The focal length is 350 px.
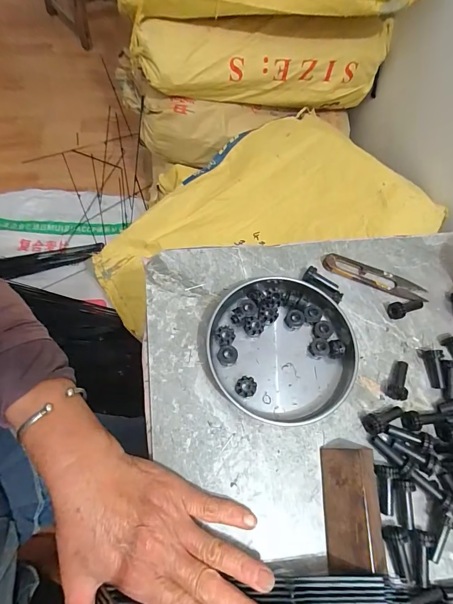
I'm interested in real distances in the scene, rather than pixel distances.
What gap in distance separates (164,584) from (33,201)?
150.4 centimetres

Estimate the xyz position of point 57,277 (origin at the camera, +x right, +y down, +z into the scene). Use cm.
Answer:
(-62.0, -9.0, 128.3)

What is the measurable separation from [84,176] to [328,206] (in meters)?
1.169

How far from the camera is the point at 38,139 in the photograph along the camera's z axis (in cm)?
161.0

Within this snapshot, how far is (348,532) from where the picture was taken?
10.93 inches

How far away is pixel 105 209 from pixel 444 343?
4.447 feet

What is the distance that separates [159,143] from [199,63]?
0.248m

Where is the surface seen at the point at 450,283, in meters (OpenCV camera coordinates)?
(0.263, -0.021, 0.409)

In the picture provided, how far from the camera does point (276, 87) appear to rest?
89.9 cm

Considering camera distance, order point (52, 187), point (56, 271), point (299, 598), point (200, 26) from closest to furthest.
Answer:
point (299, 598)
point (200, 26)
point (56, 271)
point (52, 187)

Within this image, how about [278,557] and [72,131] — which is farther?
[72,131]

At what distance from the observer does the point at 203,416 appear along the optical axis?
0.320m

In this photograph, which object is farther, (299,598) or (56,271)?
(56,271)

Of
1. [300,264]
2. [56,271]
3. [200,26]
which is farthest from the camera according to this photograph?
[56,271]

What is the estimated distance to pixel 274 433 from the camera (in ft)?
1.045

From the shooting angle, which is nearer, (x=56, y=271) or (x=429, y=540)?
(x=429, y=540)

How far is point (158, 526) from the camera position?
0.841 feet

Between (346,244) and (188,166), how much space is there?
2.503 ft

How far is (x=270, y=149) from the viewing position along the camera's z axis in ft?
2.791

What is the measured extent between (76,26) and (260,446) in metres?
2.742

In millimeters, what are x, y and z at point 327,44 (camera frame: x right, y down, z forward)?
(260, -663, 898)

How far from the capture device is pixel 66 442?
26.5 centimetres

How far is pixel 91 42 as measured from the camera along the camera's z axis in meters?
2.083
